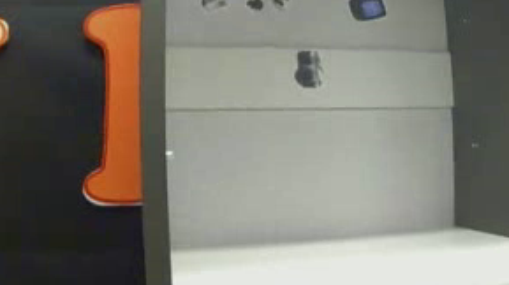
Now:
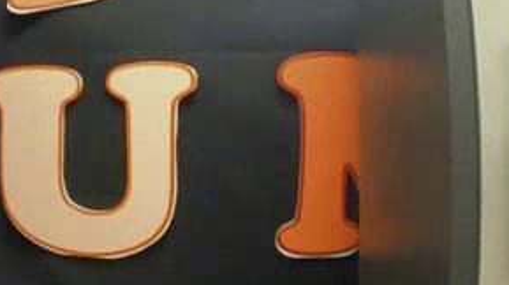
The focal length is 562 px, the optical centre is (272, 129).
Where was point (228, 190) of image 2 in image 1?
[36, 140]
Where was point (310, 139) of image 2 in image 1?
[114, 89]
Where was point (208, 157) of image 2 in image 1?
[18, 108]
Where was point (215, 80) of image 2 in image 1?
[27, 33]
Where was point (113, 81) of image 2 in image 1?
out of view
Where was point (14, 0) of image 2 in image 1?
out of view
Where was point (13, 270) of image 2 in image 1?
out of view
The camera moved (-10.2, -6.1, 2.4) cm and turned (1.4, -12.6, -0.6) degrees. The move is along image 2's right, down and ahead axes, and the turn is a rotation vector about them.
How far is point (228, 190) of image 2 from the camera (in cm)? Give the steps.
Match in image 1: (36, 140)
Lens distortion: too large to triangulate
Estimated depth ~ 75.0 cm
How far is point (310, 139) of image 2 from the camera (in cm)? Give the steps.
Match in image 1: (114, 89)
Lens distortion: too large to triangulate
Estimated depth ~ 74.7 cm
